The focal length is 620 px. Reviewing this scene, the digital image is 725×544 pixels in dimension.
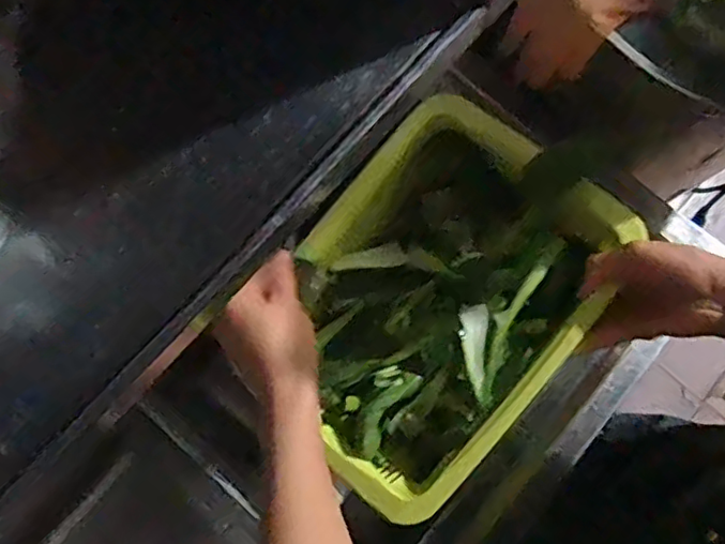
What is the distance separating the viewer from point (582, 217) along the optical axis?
0.511 metres

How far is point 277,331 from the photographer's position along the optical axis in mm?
455

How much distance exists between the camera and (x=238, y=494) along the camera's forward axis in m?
0.574

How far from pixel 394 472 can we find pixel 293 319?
162 millimetres

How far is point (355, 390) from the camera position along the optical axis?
535mm

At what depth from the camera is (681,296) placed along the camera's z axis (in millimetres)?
450

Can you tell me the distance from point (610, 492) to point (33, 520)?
776mm

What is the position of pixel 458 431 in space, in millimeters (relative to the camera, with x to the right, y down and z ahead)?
(79, 130, 507)

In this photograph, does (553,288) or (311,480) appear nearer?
(311,480)

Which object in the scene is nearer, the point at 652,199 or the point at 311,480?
the point at 311,480

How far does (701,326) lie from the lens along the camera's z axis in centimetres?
44.9

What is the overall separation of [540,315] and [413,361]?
11.4 cm

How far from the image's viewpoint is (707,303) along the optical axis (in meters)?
0.442

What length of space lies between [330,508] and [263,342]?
0.122 metres

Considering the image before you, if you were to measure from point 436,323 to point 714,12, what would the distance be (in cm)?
31.3

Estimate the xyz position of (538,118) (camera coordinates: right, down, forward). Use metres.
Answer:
(0.185, -0.162, 0.649)

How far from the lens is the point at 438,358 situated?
1.728ft

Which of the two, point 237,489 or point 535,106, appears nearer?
point 237,489

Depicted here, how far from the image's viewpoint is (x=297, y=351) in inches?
17.86

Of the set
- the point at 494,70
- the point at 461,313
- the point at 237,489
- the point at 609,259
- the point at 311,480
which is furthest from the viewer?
the point at 494,70

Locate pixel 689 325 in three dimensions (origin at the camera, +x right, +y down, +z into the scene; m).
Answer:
(0.243, 0.040, 0.453)

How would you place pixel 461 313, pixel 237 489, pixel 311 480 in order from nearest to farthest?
pixel 311 480 → pixel 461 313 → pixel 237 489

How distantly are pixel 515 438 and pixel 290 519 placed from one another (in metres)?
0.273
